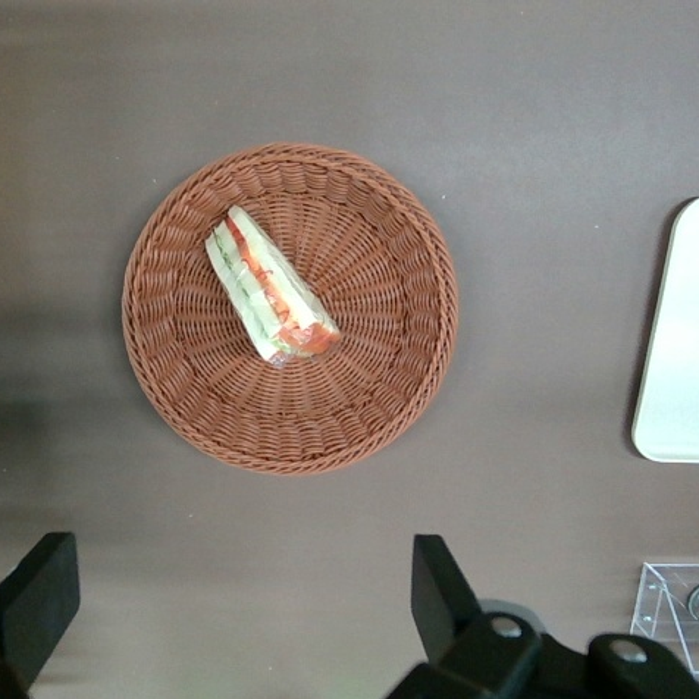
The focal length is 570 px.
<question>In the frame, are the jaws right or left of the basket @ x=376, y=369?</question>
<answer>Left</answer>
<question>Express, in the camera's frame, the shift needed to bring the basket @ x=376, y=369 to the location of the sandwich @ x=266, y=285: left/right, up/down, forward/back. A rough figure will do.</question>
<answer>10 cm to the left, 7 cm up, 10 cm back</answer>
